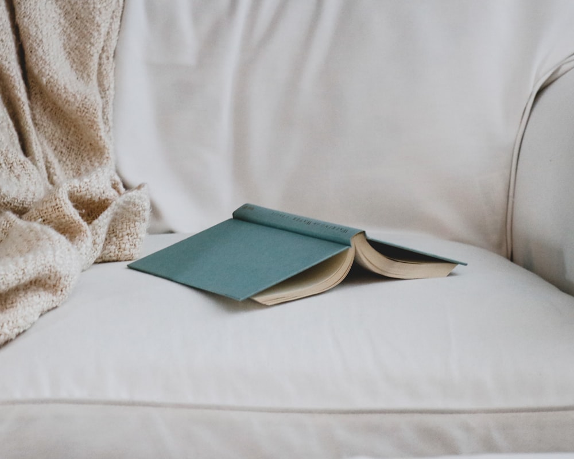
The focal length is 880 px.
(1) Report the longest visible dimension of the open book at 282,257. (Unit: cm) Tell me briefly.
Solution: At its longest, the open book at 282,257 measures roughly 32.8 centimetres.
(2) Give me the range from the camera to the open book at 282,257. (Unit: cm) Tell me briefly.
Solution: The camera sees the open book at 282,257 at a depth of 85.3 centimetres.
(3) How far does the camera sit from the book spine (cm)? Tell me briefly.
Solution: The estimated depth of the book spine from the camera is 91.0 centimetres.
